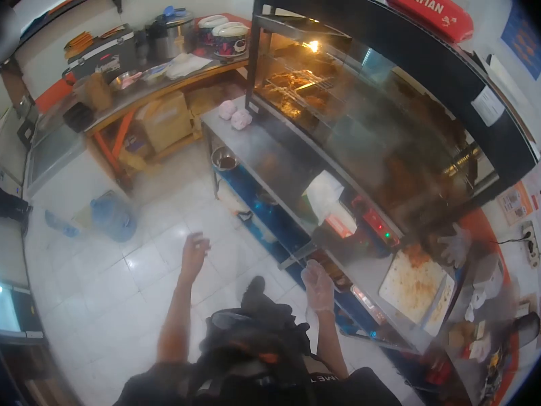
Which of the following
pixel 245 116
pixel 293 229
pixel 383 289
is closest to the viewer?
pixel 383 289

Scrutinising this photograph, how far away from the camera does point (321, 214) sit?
668mm

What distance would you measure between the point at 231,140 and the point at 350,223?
64.2cm

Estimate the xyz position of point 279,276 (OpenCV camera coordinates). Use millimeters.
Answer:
(67, 531, 1435)

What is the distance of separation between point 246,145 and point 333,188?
449 mm

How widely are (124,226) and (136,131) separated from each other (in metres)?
0.697

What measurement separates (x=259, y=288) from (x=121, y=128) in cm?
142.5

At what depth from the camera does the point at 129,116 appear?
3.415ft

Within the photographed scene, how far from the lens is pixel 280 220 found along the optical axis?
1.133 m

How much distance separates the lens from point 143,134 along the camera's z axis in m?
1.256

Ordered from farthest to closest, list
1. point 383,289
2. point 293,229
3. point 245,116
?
point 293,229 → point 245,116 → point 383,289

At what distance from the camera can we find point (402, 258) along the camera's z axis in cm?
69.5

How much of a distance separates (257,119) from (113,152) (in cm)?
107.4

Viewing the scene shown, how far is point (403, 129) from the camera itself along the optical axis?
0.618 meters

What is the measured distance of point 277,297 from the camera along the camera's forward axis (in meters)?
1.408

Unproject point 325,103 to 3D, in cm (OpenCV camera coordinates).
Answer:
(21.3, -37.8, 71.8)

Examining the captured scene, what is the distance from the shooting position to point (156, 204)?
143.7 cm

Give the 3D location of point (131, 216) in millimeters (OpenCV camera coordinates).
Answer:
(-1042, 105, 1313)

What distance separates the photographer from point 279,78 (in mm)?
763

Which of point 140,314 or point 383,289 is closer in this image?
point 383,289

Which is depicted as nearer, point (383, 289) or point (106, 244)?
point (383, 289)

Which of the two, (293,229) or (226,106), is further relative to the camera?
(293,229)

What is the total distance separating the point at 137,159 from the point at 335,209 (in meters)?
1.410
